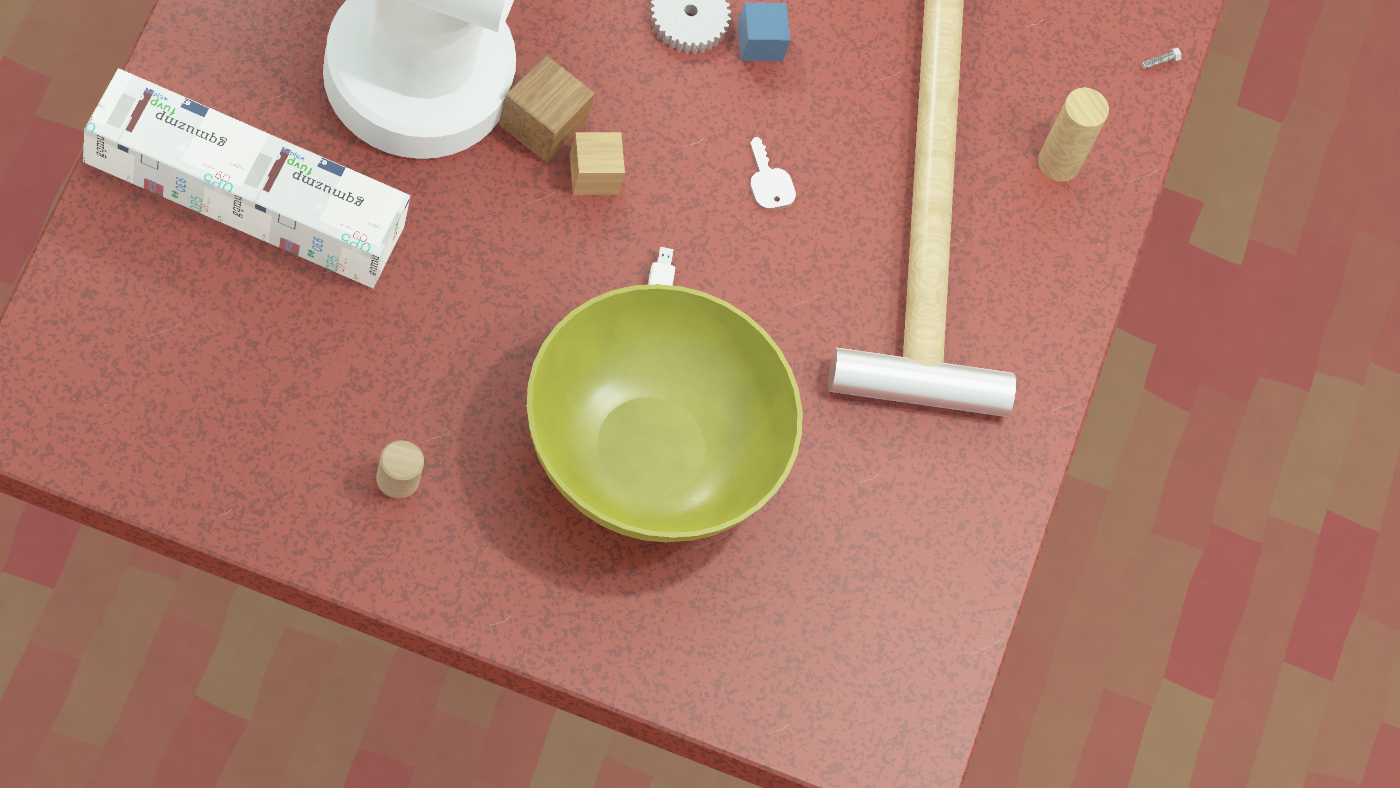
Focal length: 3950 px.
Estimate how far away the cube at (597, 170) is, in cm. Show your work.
Real size ~ 3.8 cm
Edges: (597, 132), (597, 194)
Apparent size = 194 - 132 = 62 px
Distance from the camera = focal length * real size / apparent size = 3950 * 3.8 / 62 = 242.1 cm
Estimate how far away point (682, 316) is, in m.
2.350
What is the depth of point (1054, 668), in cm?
321.4
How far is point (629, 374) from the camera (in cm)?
236.0
